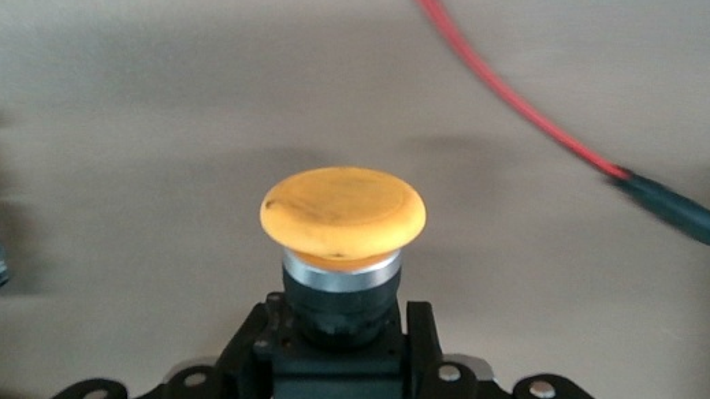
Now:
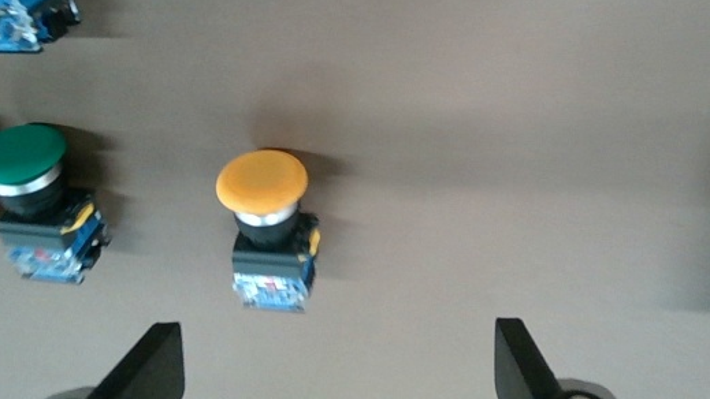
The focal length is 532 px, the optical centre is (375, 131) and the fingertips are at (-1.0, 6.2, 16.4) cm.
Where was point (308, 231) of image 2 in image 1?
out of view
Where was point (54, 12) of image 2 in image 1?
out of view
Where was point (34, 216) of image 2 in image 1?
out of view
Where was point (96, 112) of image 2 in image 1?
[19, 371]
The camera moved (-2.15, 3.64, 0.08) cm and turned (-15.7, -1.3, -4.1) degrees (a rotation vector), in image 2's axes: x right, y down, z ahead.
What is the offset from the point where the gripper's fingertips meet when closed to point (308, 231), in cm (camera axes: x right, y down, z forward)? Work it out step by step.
Match in image 1: out of view, so can't triangulate
Estimated depth ≈ 25.2 cm
Right of the camera = (x − centre x) × depth / focal length = (308 − 375) × 25.2 / 532 = -3.2 cm
Down from the camera = (y − centre y) × depth / focal length = (231 − 131) × 25.2 / 532 = 4.7 cm
From the fingertips = (right, down, depth) − fingertips = (-3.2, 4.7, 25.2) − (-1.0, 6.2, 16.4) = (-2.2, -1.5, 8.8) cm
Between the fingers? no
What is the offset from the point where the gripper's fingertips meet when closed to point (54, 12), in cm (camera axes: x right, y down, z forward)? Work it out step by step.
Match in image 1: out of view, so can't triangulate
Estimated depth ≈ 20.4 cm
Right of the camera ≈ -12.5 cm
Down from the camera ≈ -4.6 cm
From the fingertips = (right, down, depth) − fingertips = (-12.5, -4.6, 20.4) − (-1.0, 6.2, 16.4) = (-11.5, -10.8, 4.0) cm
Between the fingers? no
